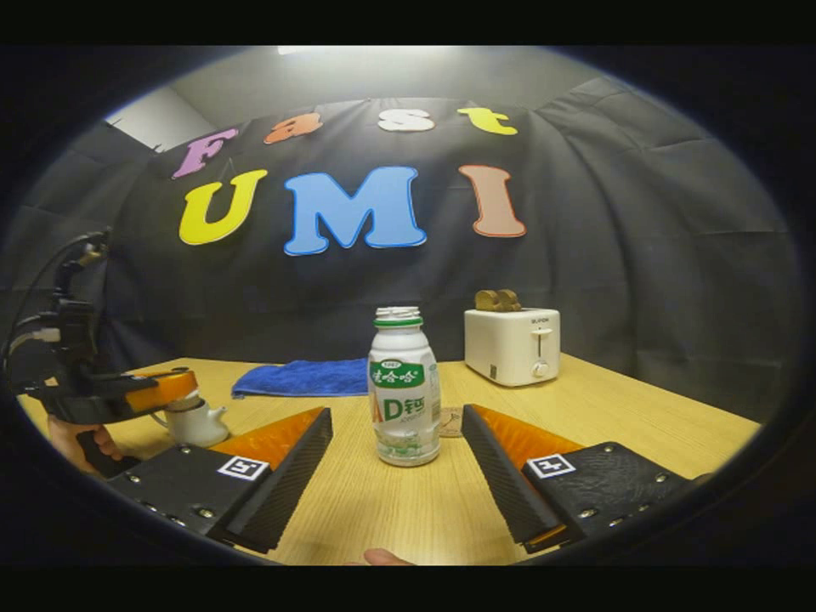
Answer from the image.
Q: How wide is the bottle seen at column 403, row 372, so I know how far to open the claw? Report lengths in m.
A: 0.058
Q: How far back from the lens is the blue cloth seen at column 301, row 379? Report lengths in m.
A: 0.464
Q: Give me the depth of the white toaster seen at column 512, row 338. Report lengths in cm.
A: 39.0
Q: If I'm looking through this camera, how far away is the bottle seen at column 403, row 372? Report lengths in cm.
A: 19.5
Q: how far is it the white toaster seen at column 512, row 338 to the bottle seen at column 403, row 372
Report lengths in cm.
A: 28.4
